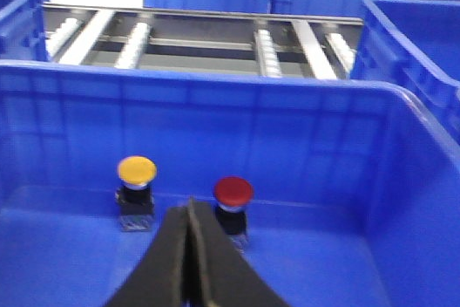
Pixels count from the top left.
If the red button located at (232,190) is handed over to where the yellow button located at (135,169) sits, which way does it travel in the image, right or left? Answer in JSON.
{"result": "left"}
If the yellow button located at (135,169) is struck on the side facing away from the red button located at (232,190), which way does it get knocked from the camera's view, right or left? Answer in JSON.
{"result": "right"}
